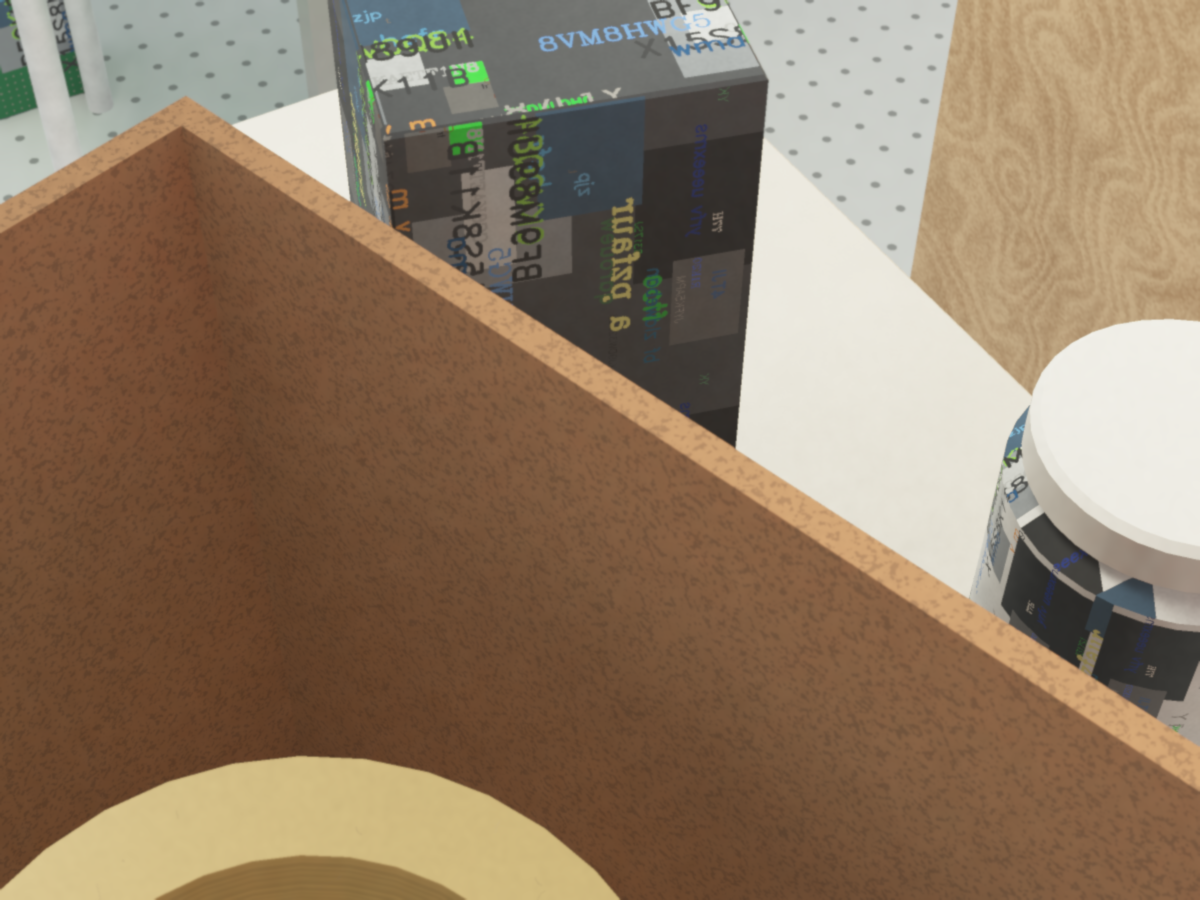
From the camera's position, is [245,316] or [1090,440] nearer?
[245,316]

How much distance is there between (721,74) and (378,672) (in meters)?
0.140

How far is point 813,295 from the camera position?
2.028 feet

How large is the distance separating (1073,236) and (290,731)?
0.509 meters

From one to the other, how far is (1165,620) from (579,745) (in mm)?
143

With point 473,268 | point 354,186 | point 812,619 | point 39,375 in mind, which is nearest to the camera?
point 812,619

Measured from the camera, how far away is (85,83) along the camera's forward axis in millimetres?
2158

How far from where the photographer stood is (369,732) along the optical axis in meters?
0.422

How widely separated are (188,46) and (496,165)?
79.51 inches

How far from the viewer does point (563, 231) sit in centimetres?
36.7

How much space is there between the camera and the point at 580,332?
38.8 cm

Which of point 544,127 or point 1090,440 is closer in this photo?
point 544,127

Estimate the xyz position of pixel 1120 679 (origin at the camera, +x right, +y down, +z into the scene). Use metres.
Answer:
(0.117, 0.052, 0.437)

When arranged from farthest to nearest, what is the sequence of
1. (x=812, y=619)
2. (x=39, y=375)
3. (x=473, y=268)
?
(x=473, y=268), (x=39, y=375), (x=812, y=619)

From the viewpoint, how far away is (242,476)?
0.387 metres

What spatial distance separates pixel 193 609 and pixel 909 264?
169.5 centimetres

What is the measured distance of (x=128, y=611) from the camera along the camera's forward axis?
381 mm

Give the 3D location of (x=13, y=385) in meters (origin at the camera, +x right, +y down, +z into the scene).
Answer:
(-0.098, -0.011, 0.324)

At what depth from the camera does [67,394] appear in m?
0.336

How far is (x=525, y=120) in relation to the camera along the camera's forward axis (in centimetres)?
34.6

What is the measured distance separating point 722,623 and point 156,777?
0.577ft

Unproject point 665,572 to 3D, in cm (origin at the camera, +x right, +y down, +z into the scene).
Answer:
(1.0, 1.9, 29.6)

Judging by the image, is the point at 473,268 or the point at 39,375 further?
the point at 473,268
